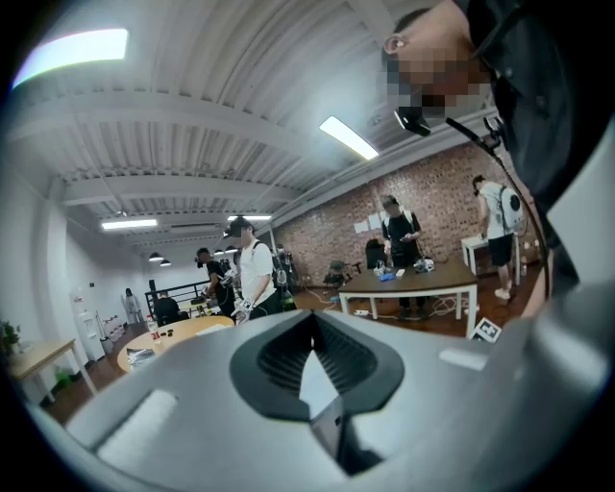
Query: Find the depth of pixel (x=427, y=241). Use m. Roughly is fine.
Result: approximately 2.1 metres
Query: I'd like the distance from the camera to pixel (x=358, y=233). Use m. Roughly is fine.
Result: approximately 3.0 metres
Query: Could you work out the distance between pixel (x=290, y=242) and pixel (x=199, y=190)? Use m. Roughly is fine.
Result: approximately 2.9 metres
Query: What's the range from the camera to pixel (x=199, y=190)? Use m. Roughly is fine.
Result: approximately 2.0 metres
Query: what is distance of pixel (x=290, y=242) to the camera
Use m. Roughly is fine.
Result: approximately 4.5 metres
